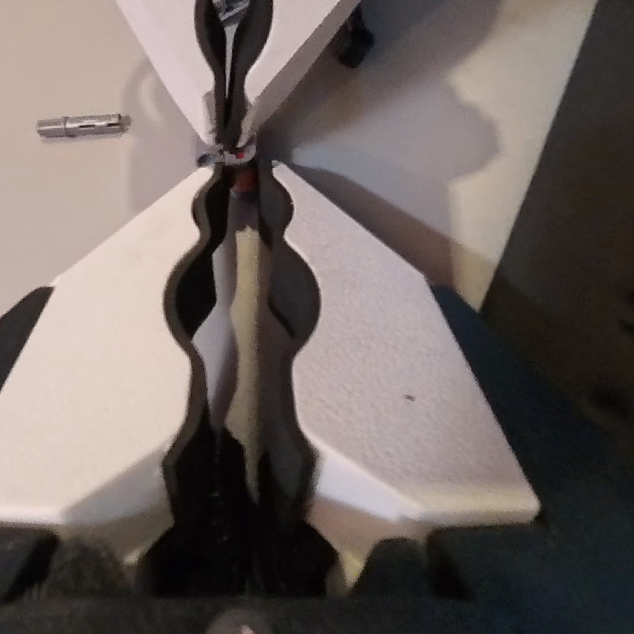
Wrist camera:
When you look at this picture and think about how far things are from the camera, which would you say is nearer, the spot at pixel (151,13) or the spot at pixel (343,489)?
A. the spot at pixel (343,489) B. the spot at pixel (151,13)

A

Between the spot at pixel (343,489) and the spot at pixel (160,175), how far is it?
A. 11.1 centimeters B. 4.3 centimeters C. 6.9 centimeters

A

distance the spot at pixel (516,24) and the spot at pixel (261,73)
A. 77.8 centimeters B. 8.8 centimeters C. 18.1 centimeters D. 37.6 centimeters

B

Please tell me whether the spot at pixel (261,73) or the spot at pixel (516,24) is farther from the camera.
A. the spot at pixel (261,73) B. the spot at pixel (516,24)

B

